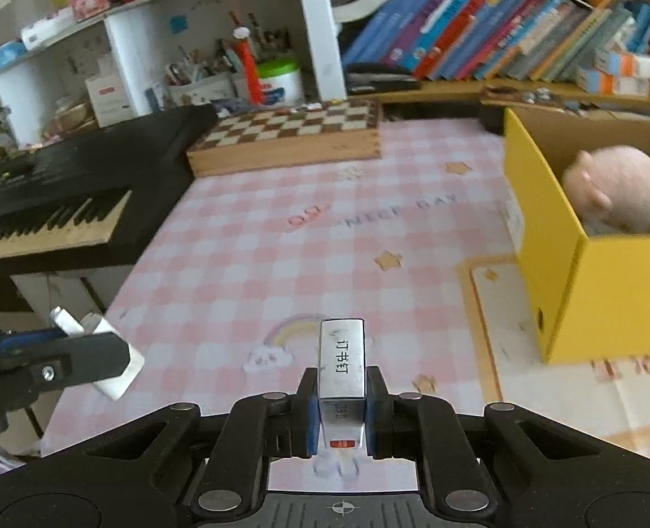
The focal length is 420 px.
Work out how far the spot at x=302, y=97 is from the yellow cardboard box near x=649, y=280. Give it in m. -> approx. 0.667 m
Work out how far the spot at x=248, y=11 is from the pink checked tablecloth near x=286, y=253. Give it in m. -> approx. 0.676 m
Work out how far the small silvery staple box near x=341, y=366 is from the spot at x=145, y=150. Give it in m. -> approx. 0.620 m
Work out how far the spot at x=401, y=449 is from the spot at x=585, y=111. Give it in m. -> approx. 0.732 m
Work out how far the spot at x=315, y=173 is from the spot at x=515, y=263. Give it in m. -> approx. 0.292 m
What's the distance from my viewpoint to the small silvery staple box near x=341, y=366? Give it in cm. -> approx. 11.8 cm
